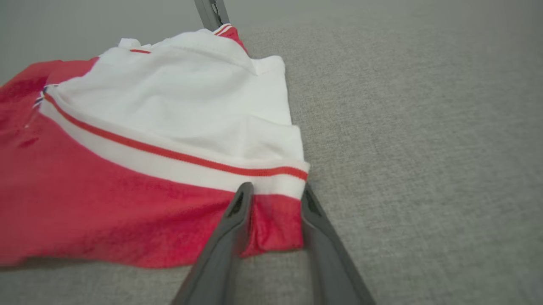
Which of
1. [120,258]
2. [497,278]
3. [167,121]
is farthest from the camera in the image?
[167,121]

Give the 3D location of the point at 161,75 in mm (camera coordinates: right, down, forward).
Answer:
(-67, -57, 128)

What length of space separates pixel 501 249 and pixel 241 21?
0.64m

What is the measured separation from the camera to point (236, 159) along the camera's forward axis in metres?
0.10

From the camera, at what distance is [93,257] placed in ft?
0.29

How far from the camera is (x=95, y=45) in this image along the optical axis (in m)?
0.53

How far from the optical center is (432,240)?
76 mm

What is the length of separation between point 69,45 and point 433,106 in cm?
79.3

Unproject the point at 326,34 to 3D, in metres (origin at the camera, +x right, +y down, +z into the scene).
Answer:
(0.053, -0.124, 0.194)

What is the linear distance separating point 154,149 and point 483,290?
0.14 metres

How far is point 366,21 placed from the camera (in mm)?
203

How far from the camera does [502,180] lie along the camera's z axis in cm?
8.5

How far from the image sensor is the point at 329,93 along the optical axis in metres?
0.13

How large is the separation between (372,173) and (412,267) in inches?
1.59

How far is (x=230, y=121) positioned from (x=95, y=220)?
7.6 centimetres

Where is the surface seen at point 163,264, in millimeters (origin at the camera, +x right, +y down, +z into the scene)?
(-44, 39, 84)

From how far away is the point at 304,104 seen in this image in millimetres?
131

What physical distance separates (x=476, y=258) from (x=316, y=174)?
6.6 cm

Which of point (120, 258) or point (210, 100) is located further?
point (210, 100)

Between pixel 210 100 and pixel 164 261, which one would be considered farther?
pixel 210 100

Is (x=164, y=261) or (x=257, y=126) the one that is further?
(x=257, y=126)

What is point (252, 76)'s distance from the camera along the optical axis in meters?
0.14

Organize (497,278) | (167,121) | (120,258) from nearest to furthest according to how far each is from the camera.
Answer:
(497,278) < (120,258) < (167,121)
